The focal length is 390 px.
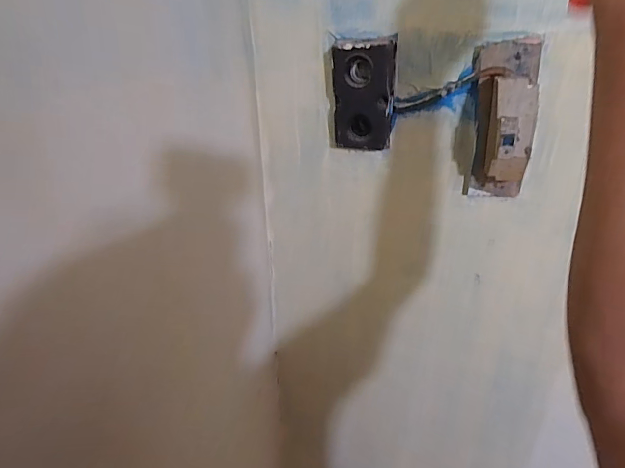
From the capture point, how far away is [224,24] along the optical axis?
0.490m

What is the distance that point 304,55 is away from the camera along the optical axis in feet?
1.775

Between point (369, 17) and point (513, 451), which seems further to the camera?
point (513, 451)

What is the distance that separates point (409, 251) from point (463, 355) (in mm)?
212

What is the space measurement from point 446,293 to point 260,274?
0.318 metres

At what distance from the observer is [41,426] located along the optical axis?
1.273 feet

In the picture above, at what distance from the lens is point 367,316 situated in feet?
2.354

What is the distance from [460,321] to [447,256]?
0.122m

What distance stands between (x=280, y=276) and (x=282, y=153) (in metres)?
0.239

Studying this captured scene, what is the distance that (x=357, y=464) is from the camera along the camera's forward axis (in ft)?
3.038

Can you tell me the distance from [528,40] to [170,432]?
68.7cm

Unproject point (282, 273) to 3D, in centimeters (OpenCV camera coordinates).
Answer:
(-5.6, 7.5, 73.1)

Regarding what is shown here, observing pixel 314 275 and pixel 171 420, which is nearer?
pixel 171 420

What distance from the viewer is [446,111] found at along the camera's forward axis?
0.514 m

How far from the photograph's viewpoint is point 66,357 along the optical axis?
39.2cm

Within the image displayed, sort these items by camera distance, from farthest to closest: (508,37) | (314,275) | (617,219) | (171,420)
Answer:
(314,275), (171,420), (508,37), (617,219)

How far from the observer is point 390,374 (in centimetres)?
74.9

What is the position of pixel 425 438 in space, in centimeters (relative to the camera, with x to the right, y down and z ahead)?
(22.9, 41.4, 78.3)

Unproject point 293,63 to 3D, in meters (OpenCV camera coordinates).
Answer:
(-0.028, -0.244, 0.552)

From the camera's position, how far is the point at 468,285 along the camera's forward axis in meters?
0.614

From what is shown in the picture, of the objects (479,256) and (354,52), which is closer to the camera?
(354,52)

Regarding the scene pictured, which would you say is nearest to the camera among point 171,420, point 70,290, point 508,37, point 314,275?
point 70,290

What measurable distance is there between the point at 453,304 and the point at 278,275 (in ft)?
1.028
